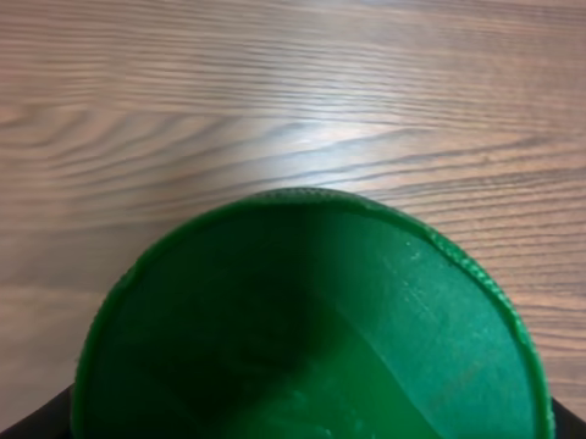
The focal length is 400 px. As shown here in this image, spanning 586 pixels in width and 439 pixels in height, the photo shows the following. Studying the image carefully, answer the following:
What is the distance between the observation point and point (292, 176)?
28.0 cm

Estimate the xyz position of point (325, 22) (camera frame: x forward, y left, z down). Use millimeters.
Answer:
(272, -22, -135)

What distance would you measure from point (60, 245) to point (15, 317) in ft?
0.197

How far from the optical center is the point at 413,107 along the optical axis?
285 mm

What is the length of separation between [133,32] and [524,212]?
1.010 ft

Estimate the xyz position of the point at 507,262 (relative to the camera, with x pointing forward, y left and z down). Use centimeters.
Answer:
(30.5, -16.3, 3.3)

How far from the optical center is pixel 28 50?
25.2 centimetres

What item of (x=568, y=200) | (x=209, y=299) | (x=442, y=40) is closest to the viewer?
(x=209, y=299)

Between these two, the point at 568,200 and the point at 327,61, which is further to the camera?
the point at 568,200

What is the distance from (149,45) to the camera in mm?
261

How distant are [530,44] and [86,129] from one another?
1.050 feet

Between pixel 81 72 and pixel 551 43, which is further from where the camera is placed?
pixel 551 43

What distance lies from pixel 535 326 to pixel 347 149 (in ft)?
0.670

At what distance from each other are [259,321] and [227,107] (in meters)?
0.216

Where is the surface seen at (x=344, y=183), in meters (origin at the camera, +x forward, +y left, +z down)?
(0.284, -0.037, -0.026)

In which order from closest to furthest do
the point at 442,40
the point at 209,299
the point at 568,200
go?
the point at 209,299 → the point at 442,40 → the point at 568,200

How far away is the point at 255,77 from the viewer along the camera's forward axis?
0.270 m

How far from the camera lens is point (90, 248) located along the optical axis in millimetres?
269

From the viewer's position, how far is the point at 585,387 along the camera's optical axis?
0.324 m

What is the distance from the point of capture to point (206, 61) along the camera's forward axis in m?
0.266

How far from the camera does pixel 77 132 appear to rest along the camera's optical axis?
261mm

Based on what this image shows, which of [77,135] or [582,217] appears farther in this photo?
[582,217]

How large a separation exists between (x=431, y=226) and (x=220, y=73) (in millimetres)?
186
